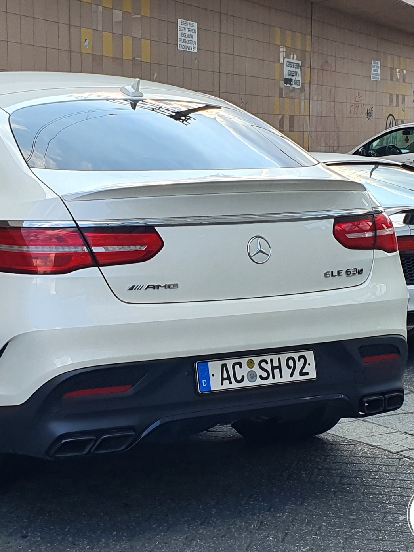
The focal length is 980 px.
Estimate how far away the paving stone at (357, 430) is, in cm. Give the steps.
Edge pixels: (328, 431), (396, 431)
Physical span ~ 32.7 cm
Apparent span = 396 - 328 = 68 px
Distance = focal length * physical span / apparent span = 980 * 32.7 / 68 = 471.3 cm
